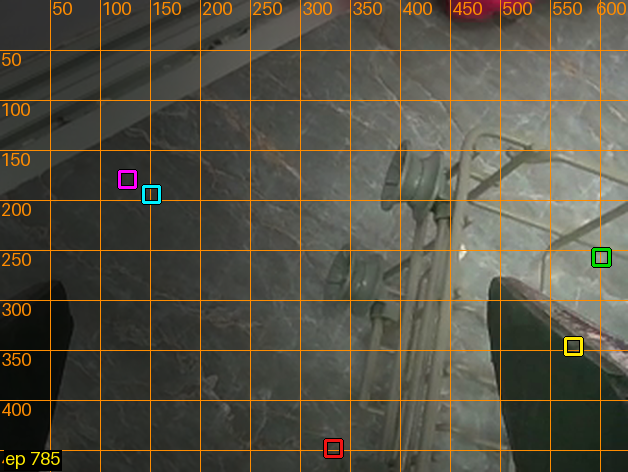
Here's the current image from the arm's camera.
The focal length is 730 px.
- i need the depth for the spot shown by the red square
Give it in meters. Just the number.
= 0.330
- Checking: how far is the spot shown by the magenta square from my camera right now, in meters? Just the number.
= 0.346
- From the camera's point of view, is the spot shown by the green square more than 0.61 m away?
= No.
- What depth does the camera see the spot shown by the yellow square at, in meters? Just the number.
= 0.103
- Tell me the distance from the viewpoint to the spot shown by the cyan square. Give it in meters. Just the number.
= 0.347
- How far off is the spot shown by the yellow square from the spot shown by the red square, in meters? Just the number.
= 0.243
